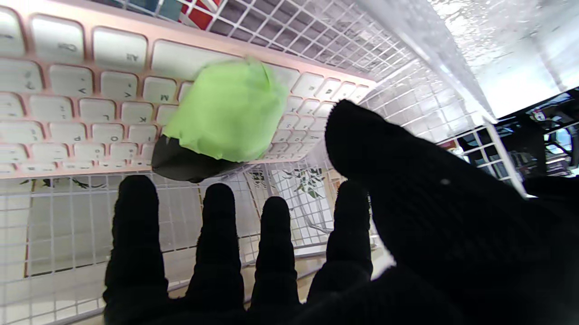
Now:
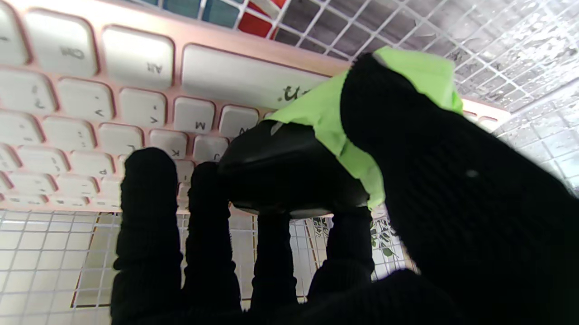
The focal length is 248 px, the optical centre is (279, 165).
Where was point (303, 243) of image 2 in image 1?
[246, 196]
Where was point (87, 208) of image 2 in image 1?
[60, 166]
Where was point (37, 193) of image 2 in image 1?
[14, 155]
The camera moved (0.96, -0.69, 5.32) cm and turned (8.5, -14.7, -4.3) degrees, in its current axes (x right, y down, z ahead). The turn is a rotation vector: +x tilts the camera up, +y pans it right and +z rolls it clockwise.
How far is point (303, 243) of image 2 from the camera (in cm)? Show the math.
In image 1: (246, 196)
Lens distortion: small
Without the rotation = (246, 196) rotated by (-8.5, 14.7, 4.3) degrees = (306, 234)
Shift in y = 234 - 243 = -9 px, too small to triangulate
Depth: about 44.3 cm
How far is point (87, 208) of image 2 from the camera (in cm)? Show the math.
In image 1: (60, 166)
Lens distortion: small
Without the rotation = (60, 166) rotated by (-8.5, 14.7, 4.3) degrees = (152, 188)
Shift in x = 152 - 87 = 65 px
Pixels from centre = 152 - 279 = -127 px
Depth = (focal length * move right - pixels from centre * move ahead) / shift = (248 * 0.96 - (-127) * 5.32) / 65 = (238.08 - (-675.64)) / 65 = 913.72 / 65 = 14.1 cm
